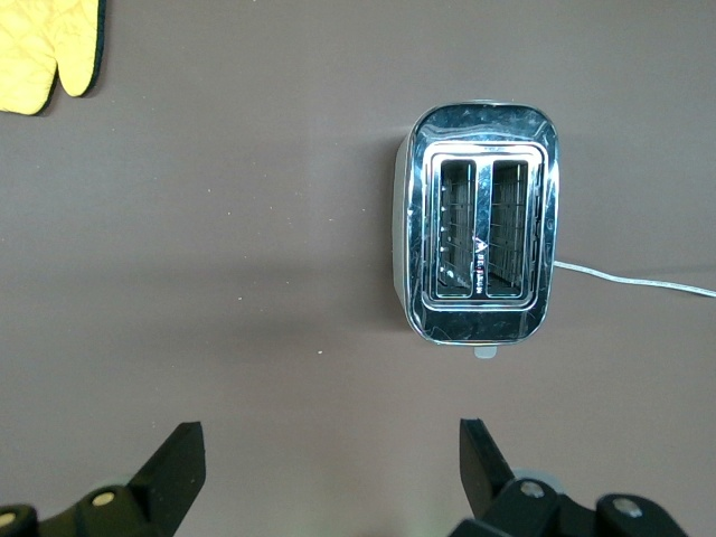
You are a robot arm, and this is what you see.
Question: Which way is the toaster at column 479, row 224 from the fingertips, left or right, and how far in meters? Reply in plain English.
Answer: Laterally, the toaster at column 479, row 224 lies away from the gripper tips by 0.133 metres right.

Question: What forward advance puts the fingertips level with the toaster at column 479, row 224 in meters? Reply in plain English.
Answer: The axial distance from the jaws to the toaster at column 479, row 224 is 0.283 metres.

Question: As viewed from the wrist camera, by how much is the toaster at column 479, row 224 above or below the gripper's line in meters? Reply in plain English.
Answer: Viewed through the wrist-mounted camera, the toaster at column 479, row 224 is displaced vertically from the gripper's boresight by 0.074 metres up.

